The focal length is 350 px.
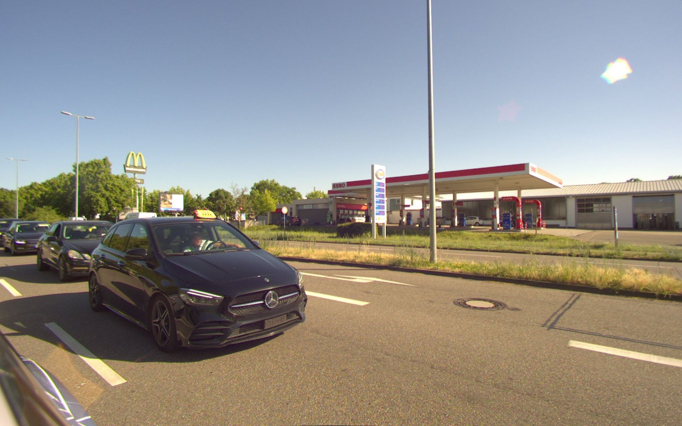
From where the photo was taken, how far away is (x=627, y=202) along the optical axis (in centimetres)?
4446

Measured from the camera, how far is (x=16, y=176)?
168 ft

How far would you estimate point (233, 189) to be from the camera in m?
46.2

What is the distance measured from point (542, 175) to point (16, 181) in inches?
2677

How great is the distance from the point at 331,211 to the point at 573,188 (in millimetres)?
36819

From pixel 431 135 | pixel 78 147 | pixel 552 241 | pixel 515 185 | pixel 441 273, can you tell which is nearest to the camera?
pixel 441 273

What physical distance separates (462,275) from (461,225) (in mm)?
40669

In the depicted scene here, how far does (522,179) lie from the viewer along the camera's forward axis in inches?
1339

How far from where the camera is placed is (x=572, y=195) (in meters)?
48.0

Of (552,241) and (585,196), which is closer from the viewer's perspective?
(552,241)

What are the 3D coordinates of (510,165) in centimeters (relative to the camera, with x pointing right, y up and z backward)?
(1564, 402, -3173)

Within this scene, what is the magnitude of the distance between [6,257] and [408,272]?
17.0 meters

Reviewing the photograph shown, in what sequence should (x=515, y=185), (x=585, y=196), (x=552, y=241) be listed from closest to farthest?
1. (x=552, y=241)
2. (x=515, y=185)
3. (x=585, y=196)

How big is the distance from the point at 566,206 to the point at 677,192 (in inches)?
437

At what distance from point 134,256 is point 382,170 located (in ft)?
95.0

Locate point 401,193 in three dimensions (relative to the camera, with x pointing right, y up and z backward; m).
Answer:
(9.31, 2.53, -50.29)

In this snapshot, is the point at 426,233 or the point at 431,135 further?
the point at 426,233

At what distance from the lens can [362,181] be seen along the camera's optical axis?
4265cm

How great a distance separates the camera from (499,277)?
8.04m

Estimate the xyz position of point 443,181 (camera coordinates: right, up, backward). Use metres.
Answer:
(10.91, 2.96, -35.91)

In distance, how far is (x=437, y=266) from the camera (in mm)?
9259

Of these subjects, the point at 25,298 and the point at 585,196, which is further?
the point at 585,196

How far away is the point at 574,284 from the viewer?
23.2 ft
